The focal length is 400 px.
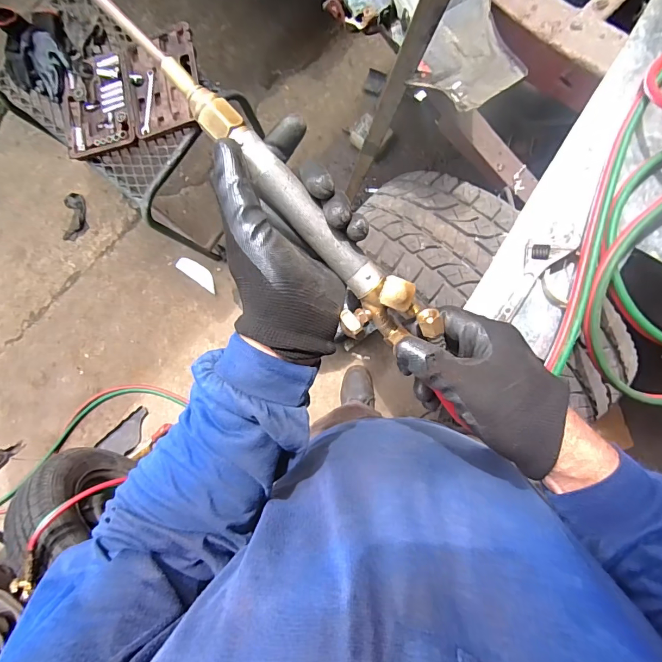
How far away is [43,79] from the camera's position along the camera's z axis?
1.12 metres

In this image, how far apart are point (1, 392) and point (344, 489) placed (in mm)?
2034

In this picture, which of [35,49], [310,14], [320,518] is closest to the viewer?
[320,518]

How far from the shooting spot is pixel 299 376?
30.0 centimetres

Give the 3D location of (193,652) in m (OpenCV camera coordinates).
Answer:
(-0.066, 0.155, 0.191)

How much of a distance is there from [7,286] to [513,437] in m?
2.08

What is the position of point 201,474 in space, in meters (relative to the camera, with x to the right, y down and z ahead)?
(-0.097, 0.108, 0.298)

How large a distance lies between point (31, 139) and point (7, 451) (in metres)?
1.38

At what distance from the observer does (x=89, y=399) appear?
165.3 centimetres

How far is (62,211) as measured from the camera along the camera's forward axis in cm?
171.5

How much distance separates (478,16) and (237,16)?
4.443 feet

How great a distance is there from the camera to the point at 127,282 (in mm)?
1663

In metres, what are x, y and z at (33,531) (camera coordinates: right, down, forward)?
(-0.704, 0.476, 0.940)

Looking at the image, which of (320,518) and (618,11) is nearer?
(320,518)

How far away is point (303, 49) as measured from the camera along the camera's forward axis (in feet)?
5.11

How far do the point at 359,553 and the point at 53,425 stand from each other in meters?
1.88

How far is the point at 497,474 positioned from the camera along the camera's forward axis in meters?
0.34

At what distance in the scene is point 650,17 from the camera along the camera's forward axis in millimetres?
665

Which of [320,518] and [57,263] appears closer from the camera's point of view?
[320,518]

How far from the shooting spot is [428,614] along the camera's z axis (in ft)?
0.67

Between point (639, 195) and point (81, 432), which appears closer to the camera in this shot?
point (639, 195)

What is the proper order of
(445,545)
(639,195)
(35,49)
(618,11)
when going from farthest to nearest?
(35,49) > (618,11) > (639,195) > (445,545)

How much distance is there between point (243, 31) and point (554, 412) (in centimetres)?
196.4
